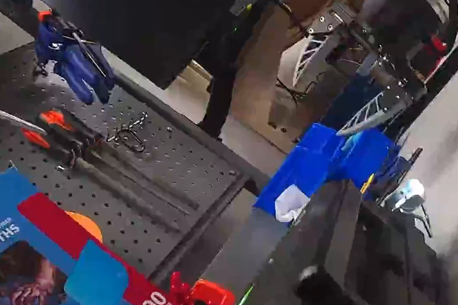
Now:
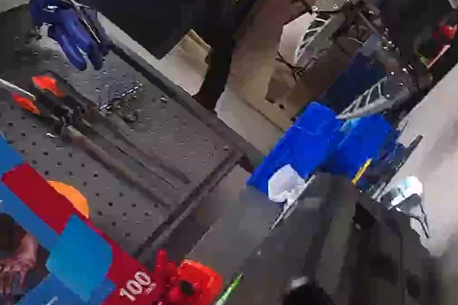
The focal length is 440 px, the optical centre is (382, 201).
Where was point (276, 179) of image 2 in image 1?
[282, 199]
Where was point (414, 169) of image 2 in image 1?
[415, 175]
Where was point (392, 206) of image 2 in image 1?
[396, 208]
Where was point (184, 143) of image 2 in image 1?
[191, 169]
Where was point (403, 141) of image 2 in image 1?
[404, 154]
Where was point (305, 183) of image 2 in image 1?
[310, 197]
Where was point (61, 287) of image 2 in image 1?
out of view
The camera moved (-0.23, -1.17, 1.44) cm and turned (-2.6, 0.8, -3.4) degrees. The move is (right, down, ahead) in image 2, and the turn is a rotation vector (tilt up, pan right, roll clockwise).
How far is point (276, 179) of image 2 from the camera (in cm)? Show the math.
Same point in image 1: (282, 199)
Lens distortion: small
Without the rotation = (282, 199) rotated by (2.6, -0.8, 3.4) degrees = (276, 173)
Shift in y = 173 - 179 = -6 px, too small to triangulate
Estimated depth ≈ 78.6 cm
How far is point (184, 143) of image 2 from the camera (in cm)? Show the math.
Same point in image 1: (191, 169)
Lens distortion: too large to triangulate
Estimated depth ≈ 81.7 cm
